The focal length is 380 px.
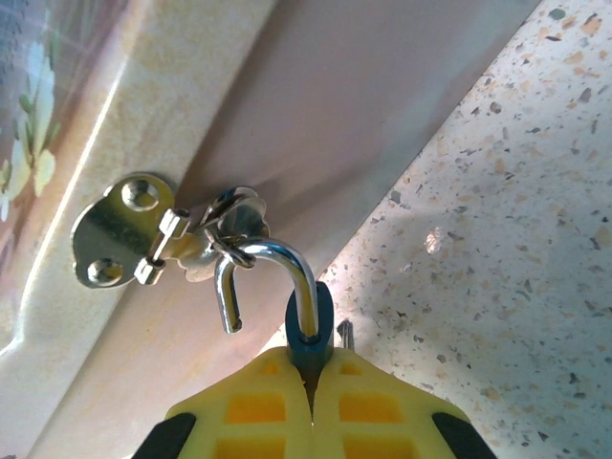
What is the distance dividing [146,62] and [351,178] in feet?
0.199

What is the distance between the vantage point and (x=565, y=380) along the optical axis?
85 millimetres

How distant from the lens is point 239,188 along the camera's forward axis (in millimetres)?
71

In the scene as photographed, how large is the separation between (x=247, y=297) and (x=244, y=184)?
0.140 feet

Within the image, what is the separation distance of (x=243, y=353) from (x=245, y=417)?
63 mm

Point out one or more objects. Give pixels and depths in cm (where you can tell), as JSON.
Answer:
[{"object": "tin", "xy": [382, 96]}, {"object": "padlock", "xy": [323, 316], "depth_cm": 8.6}]

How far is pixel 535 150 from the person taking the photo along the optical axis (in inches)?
3.59

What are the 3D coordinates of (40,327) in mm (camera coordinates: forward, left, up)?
(63, 45, -16)

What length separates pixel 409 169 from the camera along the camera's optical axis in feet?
0.364

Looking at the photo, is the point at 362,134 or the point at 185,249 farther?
the point at 362,134

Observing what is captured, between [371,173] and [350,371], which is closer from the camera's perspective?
[350,371]

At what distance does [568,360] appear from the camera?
8.5 cm

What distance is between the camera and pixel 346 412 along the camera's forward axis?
7.1cm

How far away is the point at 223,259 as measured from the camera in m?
0.073

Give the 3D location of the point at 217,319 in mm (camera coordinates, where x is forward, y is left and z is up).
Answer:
(103, 25, -24)

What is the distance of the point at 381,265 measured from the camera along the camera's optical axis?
11.4 centimetres

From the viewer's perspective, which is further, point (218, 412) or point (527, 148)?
point (527, 148)

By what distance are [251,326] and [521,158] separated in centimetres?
9.1
